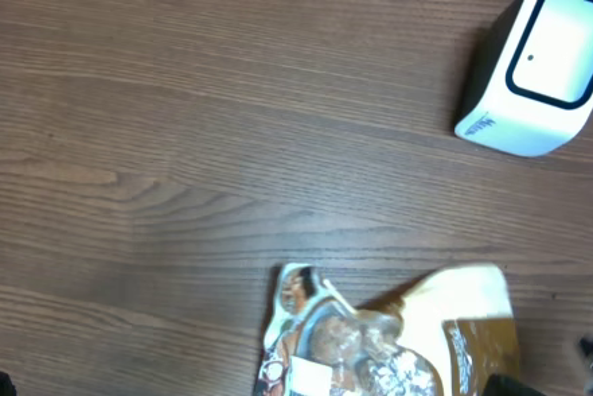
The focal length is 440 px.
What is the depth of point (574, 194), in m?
0.42
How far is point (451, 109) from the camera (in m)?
0.42
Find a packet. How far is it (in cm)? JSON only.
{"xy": [375, 375], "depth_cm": 39.8}
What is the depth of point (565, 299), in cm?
41.4
